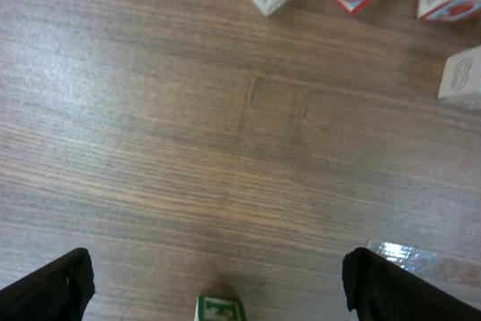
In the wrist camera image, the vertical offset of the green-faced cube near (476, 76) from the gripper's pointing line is 43 mm up.
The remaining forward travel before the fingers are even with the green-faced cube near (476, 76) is 103 mm.
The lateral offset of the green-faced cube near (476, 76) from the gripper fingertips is 149 mm right.
